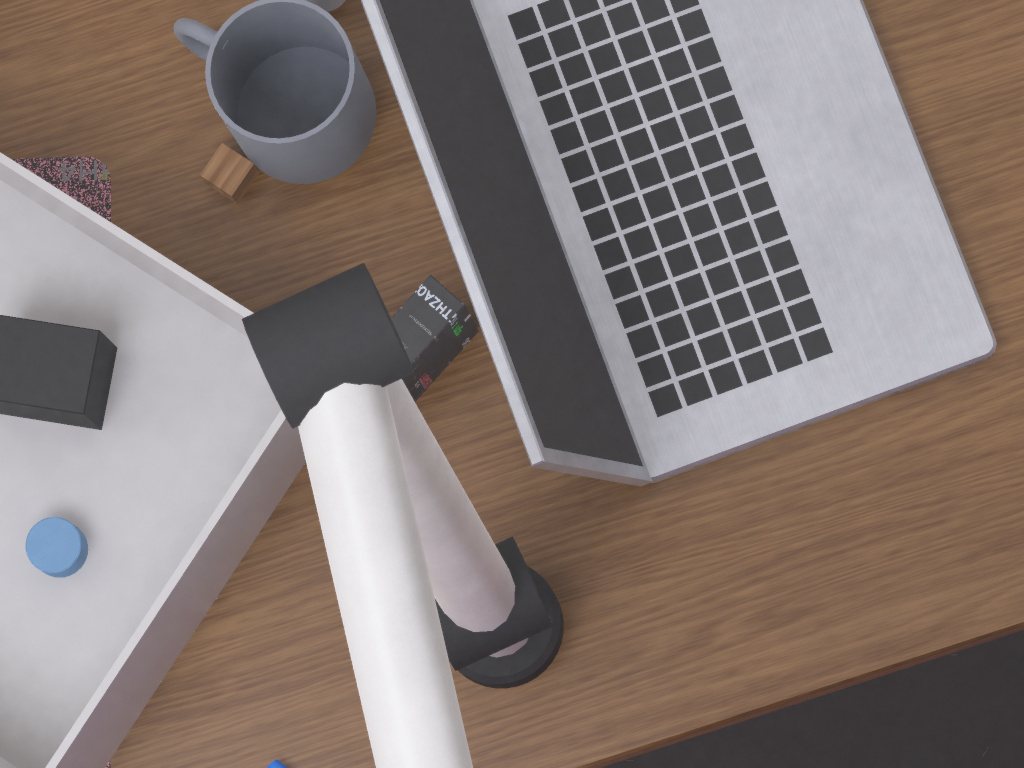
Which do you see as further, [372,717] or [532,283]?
[532,283]

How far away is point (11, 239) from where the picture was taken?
8.249ft

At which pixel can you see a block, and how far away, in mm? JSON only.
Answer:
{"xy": [229, 173], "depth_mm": 2490}

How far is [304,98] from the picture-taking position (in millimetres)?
2514

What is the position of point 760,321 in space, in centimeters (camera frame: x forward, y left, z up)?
(245.8, -14.8, 3.7)

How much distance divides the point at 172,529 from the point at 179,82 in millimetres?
276

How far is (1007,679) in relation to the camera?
3.338 meters

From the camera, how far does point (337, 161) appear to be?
248.1cm

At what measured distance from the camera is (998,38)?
2488 mm

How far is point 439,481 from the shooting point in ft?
6.774

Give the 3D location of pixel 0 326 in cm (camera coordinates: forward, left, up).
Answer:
(244.5, 30.2, 3.4)

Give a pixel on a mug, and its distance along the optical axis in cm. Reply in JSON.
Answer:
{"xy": [287, 88], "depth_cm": 251.6}

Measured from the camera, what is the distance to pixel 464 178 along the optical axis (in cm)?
233.1

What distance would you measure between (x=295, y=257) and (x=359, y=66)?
134 millimetres

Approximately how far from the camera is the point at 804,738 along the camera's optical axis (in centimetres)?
334.3

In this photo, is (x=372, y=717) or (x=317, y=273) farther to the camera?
(x=317, y=273)

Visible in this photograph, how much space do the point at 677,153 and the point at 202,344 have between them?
30.8cm

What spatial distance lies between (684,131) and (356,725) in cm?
40.6
